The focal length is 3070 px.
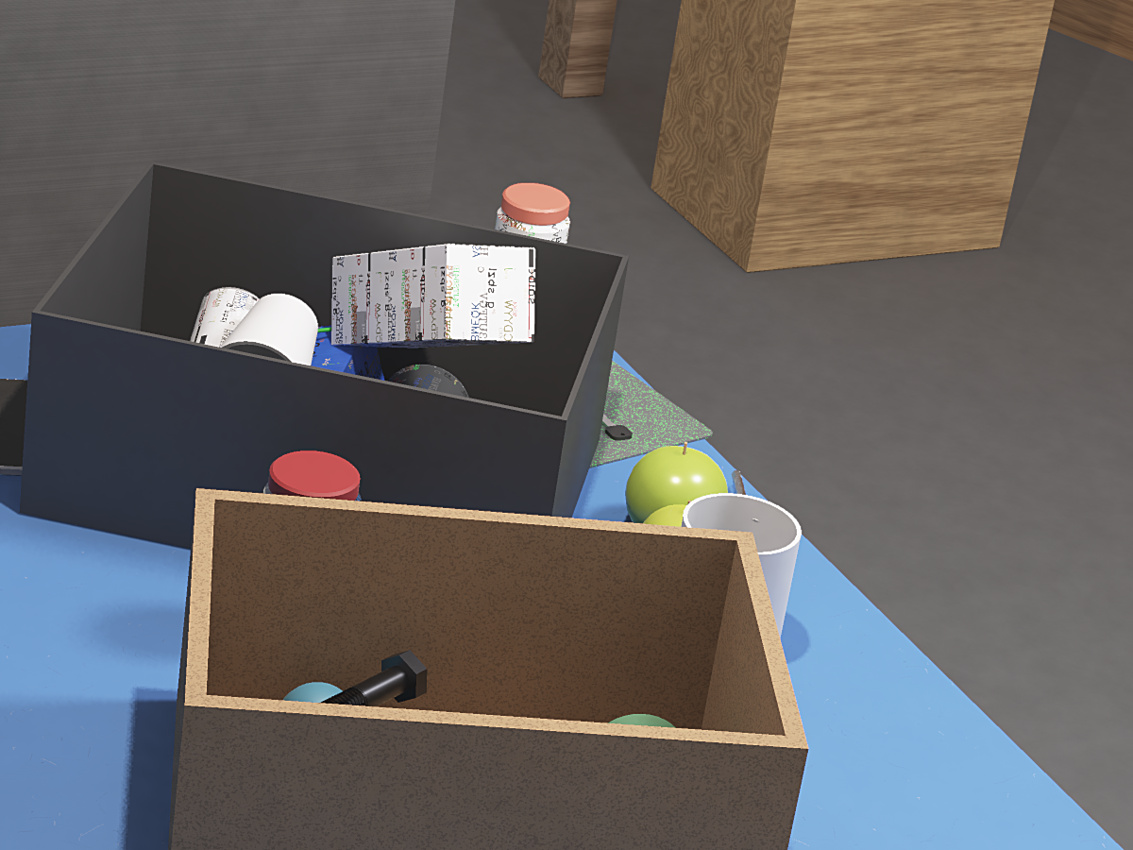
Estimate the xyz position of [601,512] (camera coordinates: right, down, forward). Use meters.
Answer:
(0.028, 0.070, 2.447)

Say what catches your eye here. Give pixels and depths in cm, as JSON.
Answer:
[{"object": "box", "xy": [434, 297], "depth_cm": 227.8}]

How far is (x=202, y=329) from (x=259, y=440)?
125 mm

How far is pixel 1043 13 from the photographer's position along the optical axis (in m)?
4.560

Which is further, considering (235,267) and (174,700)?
(235,267)

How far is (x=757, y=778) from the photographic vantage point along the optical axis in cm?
188.4

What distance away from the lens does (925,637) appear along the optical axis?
3.690 meters

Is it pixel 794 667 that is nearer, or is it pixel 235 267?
pixel 794 667

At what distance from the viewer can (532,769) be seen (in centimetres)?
186.7

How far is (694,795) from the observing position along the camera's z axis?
188.7cm

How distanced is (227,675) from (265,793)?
0.261m

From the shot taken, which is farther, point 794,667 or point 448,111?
point 448,111

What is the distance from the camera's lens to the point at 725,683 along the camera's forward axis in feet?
6.855

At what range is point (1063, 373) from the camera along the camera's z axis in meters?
4.388

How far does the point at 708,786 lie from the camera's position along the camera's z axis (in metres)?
1.884

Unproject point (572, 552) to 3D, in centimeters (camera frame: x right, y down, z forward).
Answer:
(0.4, 8.6, 208.5)

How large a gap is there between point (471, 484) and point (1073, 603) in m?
1.725

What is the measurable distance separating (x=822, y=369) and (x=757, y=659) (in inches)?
91.58
